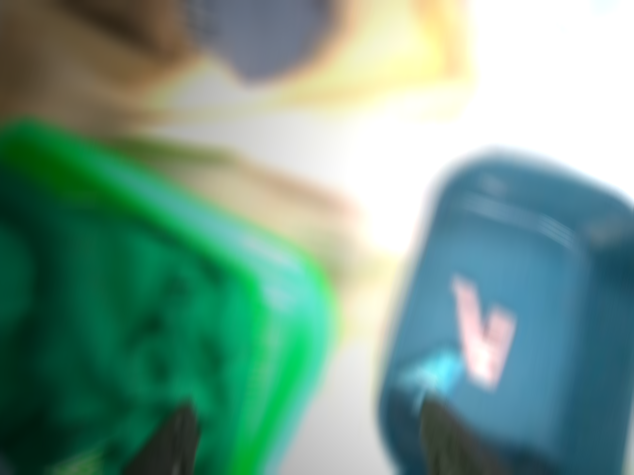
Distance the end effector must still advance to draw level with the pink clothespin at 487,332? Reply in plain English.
Approximately 158mm.
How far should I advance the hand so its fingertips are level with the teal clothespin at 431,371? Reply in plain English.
It's 141mm.
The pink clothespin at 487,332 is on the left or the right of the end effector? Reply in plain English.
I'd say right.
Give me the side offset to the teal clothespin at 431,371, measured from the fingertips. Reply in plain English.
My estimate is 113mm to the right.
